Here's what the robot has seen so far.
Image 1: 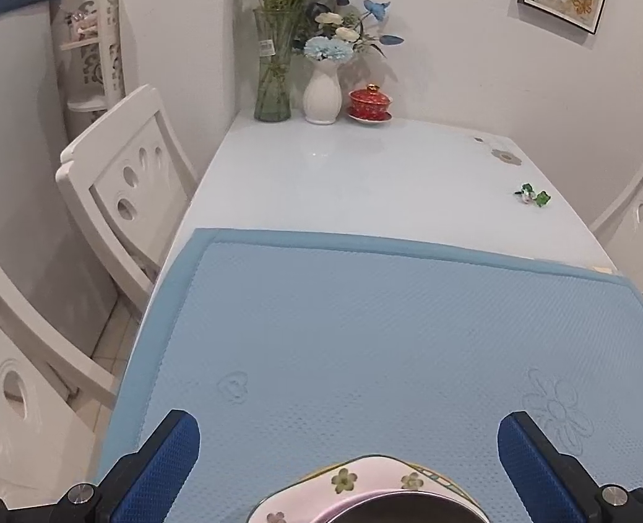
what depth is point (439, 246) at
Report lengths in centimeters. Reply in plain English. Relative to the camera, point (439, 246) sits at a depth of 52.6 cm.
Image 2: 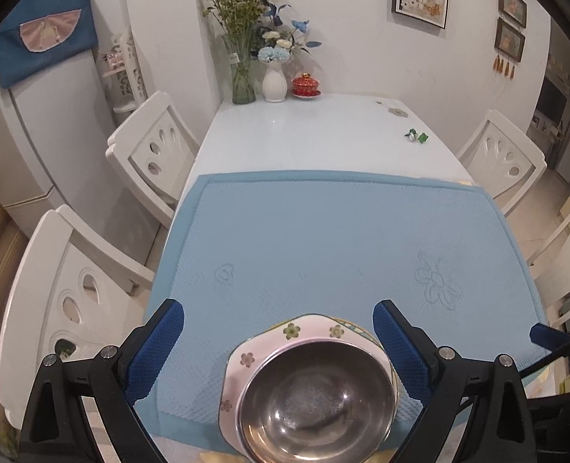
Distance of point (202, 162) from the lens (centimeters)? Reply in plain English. The camera sees point (202, 162) at a depth of 55.5 cm.
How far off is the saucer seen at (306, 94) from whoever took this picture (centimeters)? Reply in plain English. The camera sees the saucer seen at (306, 94) at a depth of 79.7 cm.
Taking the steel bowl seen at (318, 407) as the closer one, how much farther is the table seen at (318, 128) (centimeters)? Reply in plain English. The table seen at (318, 128) sits deeper in the scene than the steel bowl seen at (318, 407), by 50.0 cm.
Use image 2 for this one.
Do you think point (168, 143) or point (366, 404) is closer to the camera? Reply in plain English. In the depth comparison of point (168, 143) and point (366, 404), the closer one is point (366, 404).
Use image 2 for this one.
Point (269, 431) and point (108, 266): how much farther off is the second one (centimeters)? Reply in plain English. The depth gap between point (269, 431) and the farther point (108, 266) is 22.4 cm.
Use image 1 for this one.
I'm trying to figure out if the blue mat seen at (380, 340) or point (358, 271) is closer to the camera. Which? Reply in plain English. In the comparison between the blue mat seen at (380, 340) and point (358, 271), the closer to the camera is the blue mat seen at (380, 340).
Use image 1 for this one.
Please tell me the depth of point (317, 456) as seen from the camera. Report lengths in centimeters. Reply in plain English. The camera sees point (317, 456) at a depth of 29.4 cm.
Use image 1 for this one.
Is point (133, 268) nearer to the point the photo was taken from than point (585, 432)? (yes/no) No
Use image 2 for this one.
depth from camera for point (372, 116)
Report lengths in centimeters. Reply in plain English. Point (372, 116) sits 73.6 cm from the camera.
